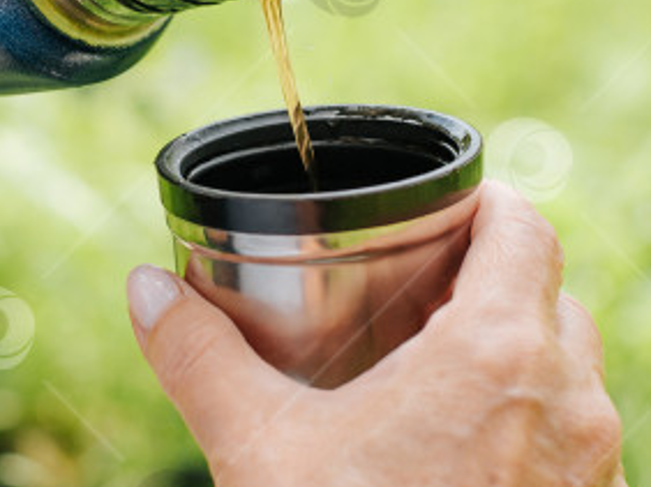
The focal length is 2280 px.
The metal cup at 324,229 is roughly 7 cm across.
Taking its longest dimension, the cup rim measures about 7 cm.
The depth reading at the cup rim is 49 cm.
